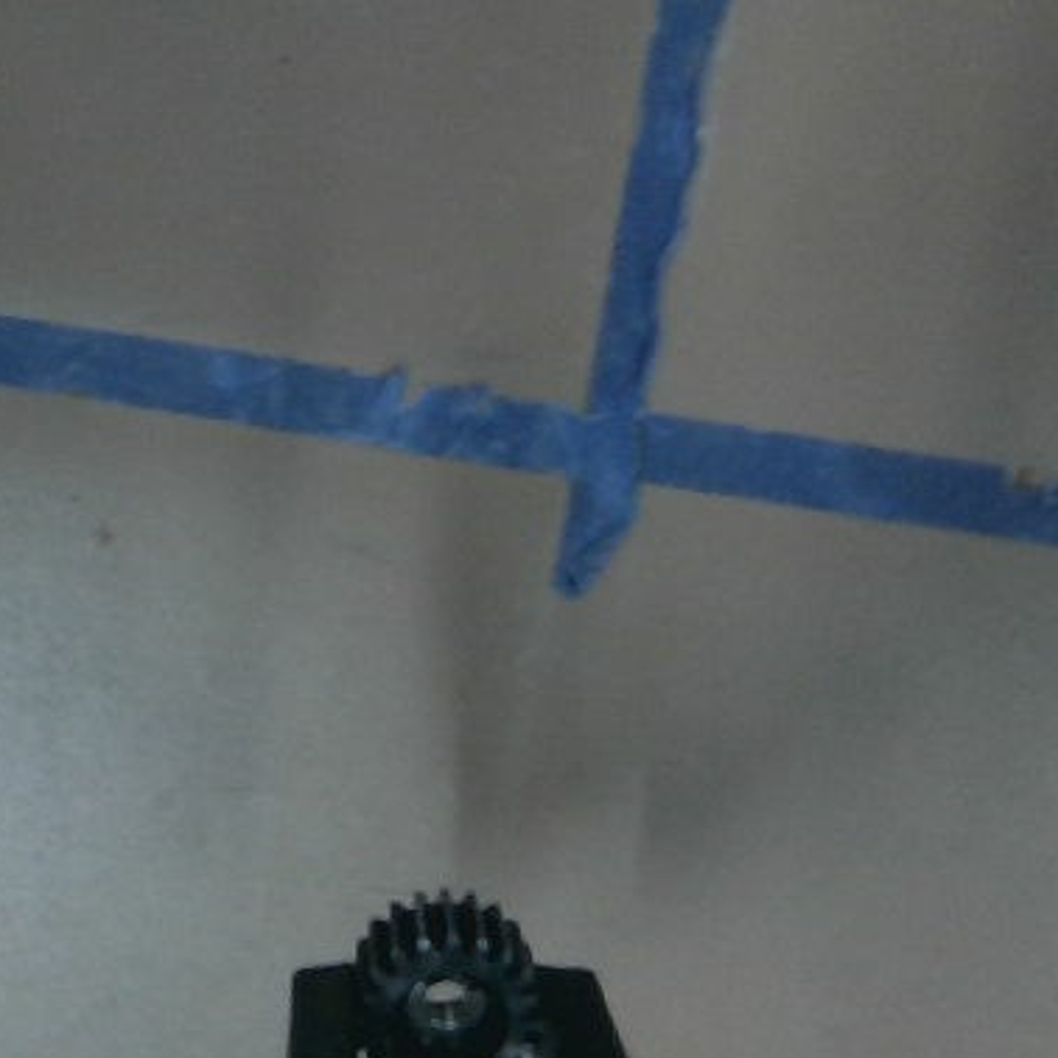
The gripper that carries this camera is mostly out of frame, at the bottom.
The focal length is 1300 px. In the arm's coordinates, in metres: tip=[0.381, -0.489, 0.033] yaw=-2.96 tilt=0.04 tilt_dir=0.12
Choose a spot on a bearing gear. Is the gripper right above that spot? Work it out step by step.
Bearing gear: pixel (432, 992)
Going straight down, the gripper lands at: (442, 1050)
Gap right in the picture: about -0.002 m
Gap up in the picture: about 0.008 m
Picture right, in the arm's axes = (cos(yaw), sin(yaw)) = (cos(-2.96), sin(-2.96)) = (-0.984, -0.181)
Picture up, in the arm's axes = (-sin(yaw), cos(yaw)) = (0.181, -0.984)
Move = gap right * picture right + gap up * picture up = -0.002 * (-0.984, -0.181) + 0.008 * (0.181, -0.984) = (0.003, -0.008) m
New position = tip + move = (0.381, -0.489) + (0.003, -0.008) = (0.384, -0.497) m
Distance to move = sqrt(0.003^2 + (-0.008)^2) = 0.009 m
Lined up (within 0.02 m)? 0.009 < 0.02, so yes
